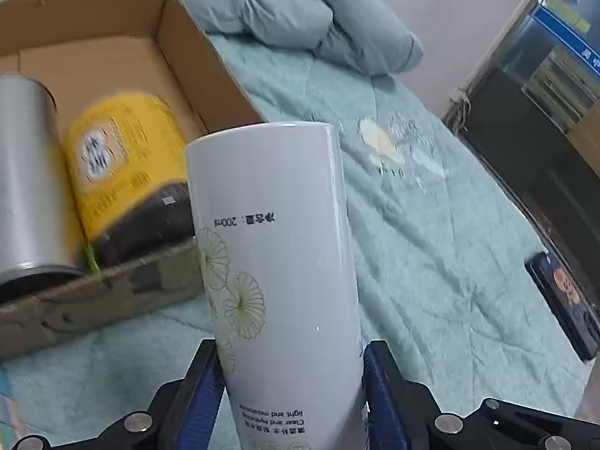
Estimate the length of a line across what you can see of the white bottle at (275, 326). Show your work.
Actual size ≈ 4.0 cm
Edges: (215, 334), (358, 317)
Apparent size = √((358 − 215)² + (334 − 317)²) = 144 px
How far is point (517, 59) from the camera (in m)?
1.864
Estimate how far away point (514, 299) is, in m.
0.391
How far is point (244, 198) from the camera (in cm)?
9.2
